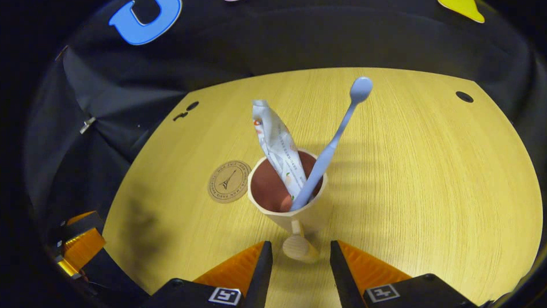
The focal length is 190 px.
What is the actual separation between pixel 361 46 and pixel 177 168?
578 millimetres

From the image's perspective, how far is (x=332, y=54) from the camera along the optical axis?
43.2cm

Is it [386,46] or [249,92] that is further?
[249,92]

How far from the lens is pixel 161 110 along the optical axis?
29.42 inches

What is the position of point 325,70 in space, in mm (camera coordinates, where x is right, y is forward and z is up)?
(142, 476, 280)

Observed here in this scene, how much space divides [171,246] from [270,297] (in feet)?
0.69

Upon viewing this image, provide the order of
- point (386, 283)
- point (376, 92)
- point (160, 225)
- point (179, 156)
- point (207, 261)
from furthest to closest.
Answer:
point (179, 156) → point (376, 92) → point (160, 225) → point (207, 261) → point (386, 283)

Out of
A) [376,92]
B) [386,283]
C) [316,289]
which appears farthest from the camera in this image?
[376,92]

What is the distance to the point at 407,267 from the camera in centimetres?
12.7

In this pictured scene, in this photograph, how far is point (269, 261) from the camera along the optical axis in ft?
0.39

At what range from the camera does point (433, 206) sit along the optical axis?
0.16 metres

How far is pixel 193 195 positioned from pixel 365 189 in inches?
11.53

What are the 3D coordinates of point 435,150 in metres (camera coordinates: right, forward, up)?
(0.251, 0.207, 0.011)

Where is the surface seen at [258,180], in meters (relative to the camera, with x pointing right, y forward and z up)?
(-0.015, 0.181, -0.029)

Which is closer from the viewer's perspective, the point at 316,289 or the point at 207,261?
the point at 316,289

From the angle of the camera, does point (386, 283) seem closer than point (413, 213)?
Yes

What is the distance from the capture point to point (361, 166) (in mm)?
243

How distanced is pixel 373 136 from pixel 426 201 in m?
0.15

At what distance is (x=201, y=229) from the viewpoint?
0.868 feet

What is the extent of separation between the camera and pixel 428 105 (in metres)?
0.27

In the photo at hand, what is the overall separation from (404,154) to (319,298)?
25.3 cm

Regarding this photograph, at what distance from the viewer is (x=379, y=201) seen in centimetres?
19.9

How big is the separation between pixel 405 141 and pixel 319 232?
20.9cm
